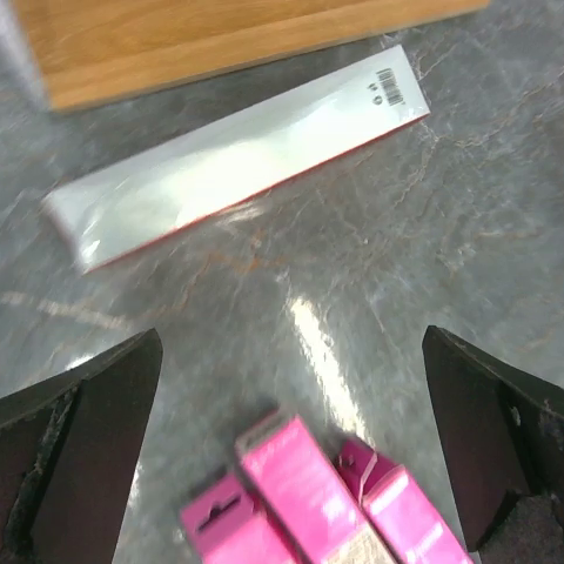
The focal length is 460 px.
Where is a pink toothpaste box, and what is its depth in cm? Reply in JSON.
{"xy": [405, 519], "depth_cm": 25.6}
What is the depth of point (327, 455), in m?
0.286
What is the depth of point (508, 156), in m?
0.327
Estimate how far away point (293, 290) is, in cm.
28.4
